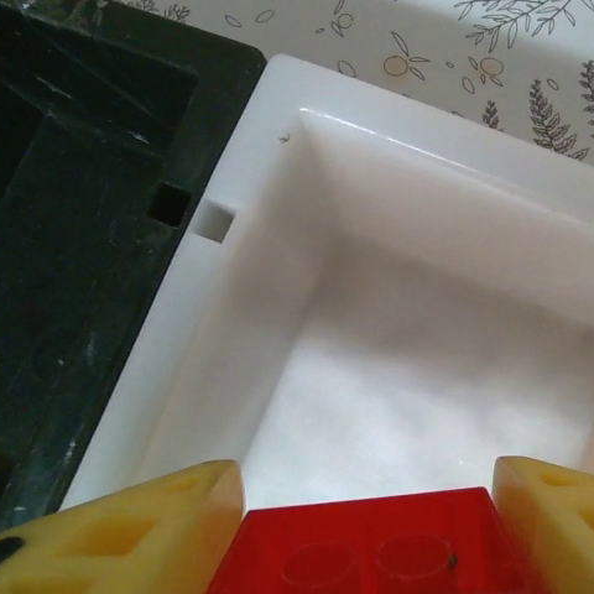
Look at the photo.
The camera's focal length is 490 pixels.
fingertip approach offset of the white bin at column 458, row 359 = 6.3 centimeters
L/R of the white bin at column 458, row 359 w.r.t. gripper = Right
